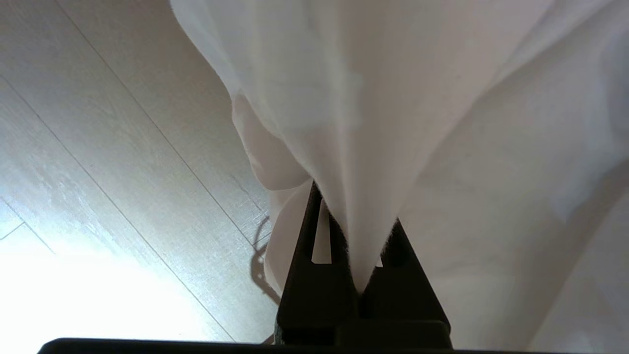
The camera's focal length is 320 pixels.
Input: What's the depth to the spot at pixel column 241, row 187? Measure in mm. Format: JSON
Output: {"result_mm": 766}
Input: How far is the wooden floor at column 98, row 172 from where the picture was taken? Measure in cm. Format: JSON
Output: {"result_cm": 76.1}
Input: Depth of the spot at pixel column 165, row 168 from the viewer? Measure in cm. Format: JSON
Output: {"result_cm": 75.6}
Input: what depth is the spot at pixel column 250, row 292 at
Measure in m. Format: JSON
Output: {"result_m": 0.831}
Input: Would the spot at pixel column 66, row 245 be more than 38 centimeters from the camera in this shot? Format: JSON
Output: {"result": true}
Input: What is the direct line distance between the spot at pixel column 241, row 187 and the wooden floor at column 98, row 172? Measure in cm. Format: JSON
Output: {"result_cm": 34.6}
